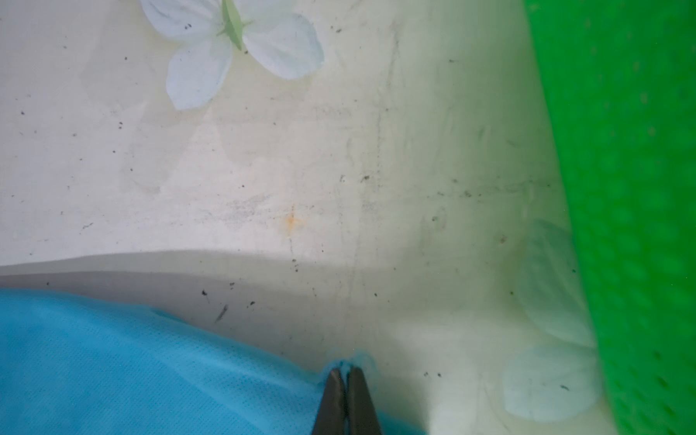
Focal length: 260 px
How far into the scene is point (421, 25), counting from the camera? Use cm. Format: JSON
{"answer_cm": 12.9}
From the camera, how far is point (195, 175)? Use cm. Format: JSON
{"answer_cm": 14.2}
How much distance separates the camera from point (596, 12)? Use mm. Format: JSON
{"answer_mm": 70}
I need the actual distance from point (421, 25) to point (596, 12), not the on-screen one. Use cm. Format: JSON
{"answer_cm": 7.4}
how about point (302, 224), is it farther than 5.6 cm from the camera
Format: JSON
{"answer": true}
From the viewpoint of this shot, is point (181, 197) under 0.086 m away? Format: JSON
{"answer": false}
